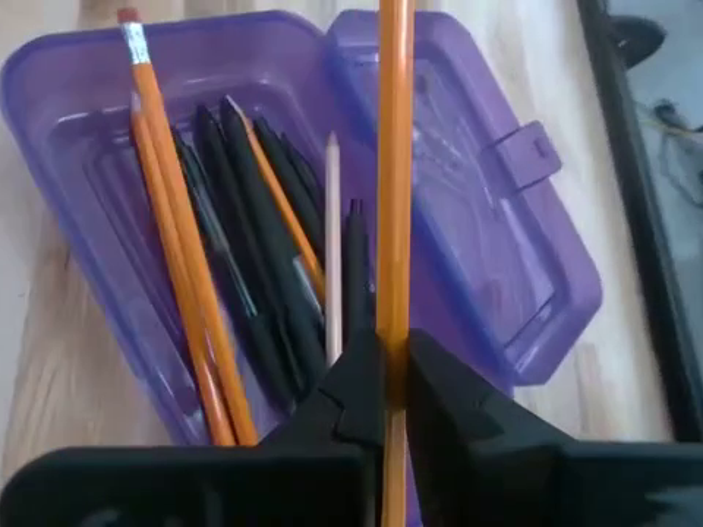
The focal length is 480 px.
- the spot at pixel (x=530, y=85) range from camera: 38 centimeters.
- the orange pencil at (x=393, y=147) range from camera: 9 centimeters.
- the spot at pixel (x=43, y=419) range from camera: 16 centimeters.
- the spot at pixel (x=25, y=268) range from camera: 17 centimeters.
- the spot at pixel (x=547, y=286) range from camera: 32 centimeters.
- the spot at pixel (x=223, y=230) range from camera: 21 centimeters.
